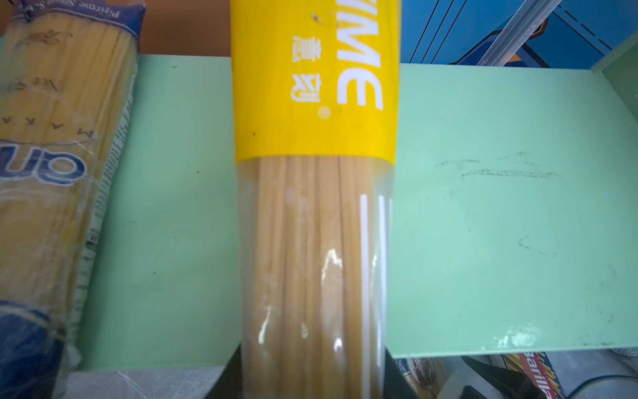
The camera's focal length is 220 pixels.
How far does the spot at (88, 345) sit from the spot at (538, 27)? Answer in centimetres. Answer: 85.8
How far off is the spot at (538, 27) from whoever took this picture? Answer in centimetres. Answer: 51.1
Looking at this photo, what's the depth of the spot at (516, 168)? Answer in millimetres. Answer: 155
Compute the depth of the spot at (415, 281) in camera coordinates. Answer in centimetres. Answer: 12.4
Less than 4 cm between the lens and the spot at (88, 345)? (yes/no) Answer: No.
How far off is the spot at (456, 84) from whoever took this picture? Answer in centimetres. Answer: 18.3
